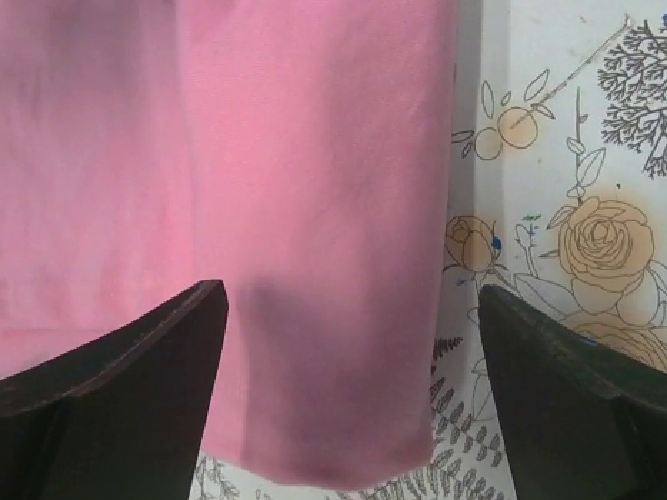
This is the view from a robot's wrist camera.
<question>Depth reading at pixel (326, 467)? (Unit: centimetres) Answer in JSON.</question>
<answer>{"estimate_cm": 17.0}</answer>
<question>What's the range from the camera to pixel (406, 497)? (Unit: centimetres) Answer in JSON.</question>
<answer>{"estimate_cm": 20.7}</answer>
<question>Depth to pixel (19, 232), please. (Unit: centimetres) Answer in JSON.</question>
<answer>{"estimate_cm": 25.5}</answer>
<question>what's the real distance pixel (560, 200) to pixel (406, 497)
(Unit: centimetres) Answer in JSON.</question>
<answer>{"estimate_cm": 12.1}</answer>
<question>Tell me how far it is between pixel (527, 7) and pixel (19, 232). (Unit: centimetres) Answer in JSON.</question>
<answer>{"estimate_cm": 22.9}</answer>
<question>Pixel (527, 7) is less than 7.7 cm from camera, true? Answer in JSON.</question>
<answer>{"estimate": false}</answer>
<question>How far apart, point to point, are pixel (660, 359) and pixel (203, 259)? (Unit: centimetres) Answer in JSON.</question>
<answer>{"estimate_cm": 13.9}</answer>
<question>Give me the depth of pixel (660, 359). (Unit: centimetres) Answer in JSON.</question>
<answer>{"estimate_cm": 16.0}</answer>
